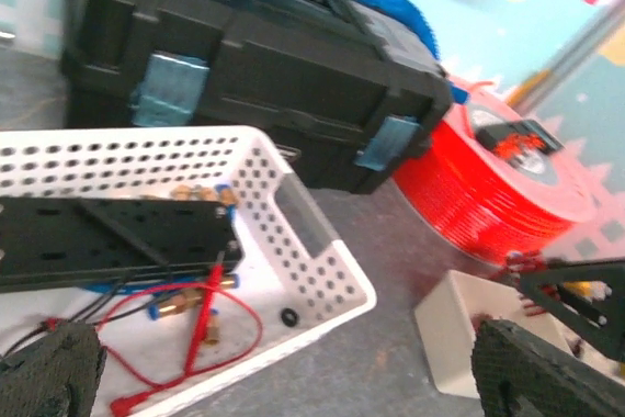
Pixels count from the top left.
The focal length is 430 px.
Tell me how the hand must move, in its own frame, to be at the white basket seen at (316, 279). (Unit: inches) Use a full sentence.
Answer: Measured from the fingertips in the tool frame, the white basket seen at (316, 279) lies 0.8 inches to the right, 6.1 inches down and 10.2 inches forward.
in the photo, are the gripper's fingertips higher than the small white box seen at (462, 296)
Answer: No.
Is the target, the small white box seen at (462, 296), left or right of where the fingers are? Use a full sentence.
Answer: The side of the gripper that the small white box seen at (462, 296) is on is the right.
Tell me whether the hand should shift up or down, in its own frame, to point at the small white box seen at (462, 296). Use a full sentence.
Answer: In the gripper's own frame, the vertical direction toward the small white box seen at (462, 296) is down.
